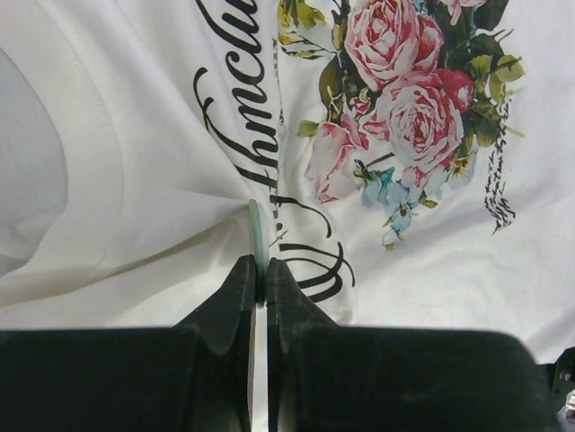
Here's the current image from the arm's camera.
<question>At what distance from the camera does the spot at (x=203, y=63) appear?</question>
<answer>Roughly 17.2 centimetres.</answer>
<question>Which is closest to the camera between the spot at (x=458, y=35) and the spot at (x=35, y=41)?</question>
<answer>The spot at (x=35, y=41).</answer>
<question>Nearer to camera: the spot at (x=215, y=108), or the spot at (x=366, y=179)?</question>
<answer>The spot at (x=215, y=108).</answer>
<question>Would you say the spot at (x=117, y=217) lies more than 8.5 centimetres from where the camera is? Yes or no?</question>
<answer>Yes.</answer>
